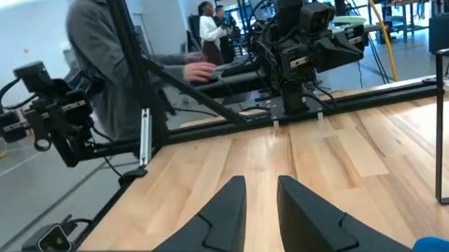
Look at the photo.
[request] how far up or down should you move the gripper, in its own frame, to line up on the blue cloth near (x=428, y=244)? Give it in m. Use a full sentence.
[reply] On the wrist cam picture, the blue cloth near (x=428, y=244) is away from where the fingers aim, vertically, by 0.145 m down.
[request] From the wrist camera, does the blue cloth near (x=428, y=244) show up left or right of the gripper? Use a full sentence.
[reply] For alignment with the blue cloth near (x=428, y=244), the direction of travel is right.
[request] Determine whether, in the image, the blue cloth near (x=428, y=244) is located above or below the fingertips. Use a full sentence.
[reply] The blue cloth near (x=428, y=244) appears below the fingertips in the image.
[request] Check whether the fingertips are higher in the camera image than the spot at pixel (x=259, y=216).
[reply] Yes.
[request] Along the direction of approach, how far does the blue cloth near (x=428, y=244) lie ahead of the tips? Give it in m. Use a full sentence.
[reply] The approach-axis offset between the TCP and the blue cloth near (x=428, y=244) is 0.141 m.
